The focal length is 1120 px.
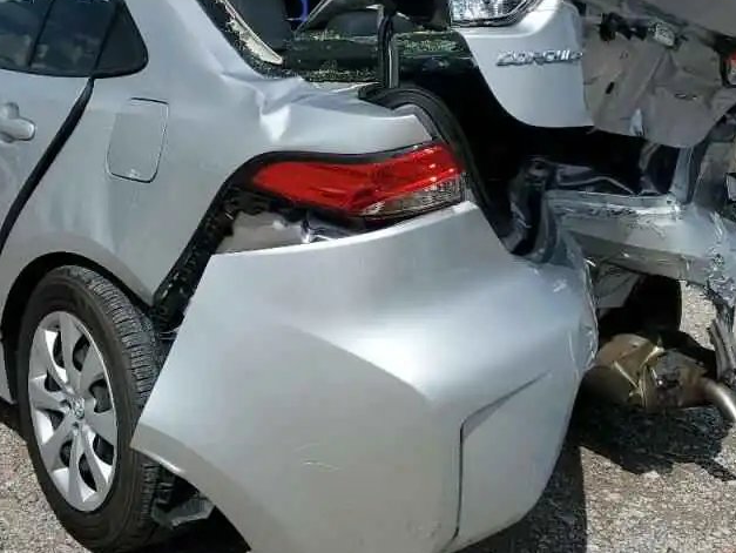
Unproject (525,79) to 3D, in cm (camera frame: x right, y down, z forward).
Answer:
(33, -42, 238)

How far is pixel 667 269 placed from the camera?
3.03m

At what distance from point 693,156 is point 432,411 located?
131 cm

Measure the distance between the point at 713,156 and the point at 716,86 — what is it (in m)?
0.29

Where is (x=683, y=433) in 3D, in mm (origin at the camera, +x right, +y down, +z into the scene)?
(1038, 514, 3838)

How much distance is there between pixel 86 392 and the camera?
2.85 metres

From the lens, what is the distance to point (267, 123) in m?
2.38

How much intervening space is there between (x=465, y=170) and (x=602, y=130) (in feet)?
1.92

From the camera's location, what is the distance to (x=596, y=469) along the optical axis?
11.7ft

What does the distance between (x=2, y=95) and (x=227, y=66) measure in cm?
87

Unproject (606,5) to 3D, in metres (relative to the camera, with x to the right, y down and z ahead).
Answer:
(0.56, -0.64, 2.64)

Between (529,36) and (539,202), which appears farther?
(539,202)

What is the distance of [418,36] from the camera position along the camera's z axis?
3184 millimetres

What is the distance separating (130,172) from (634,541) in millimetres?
1715

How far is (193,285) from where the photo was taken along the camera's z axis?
2544 mm

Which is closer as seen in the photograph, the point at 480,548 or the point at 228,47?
the point at 228,47

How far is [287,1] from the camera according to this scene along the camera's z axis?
325cm

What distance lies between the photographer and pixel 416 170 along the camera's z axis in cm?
238

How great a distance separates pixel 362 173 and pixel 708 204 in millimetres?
1331

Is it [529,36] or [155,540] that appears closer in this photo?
[529,36]

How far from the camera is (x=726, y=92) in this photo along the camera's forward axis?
9.96 ft
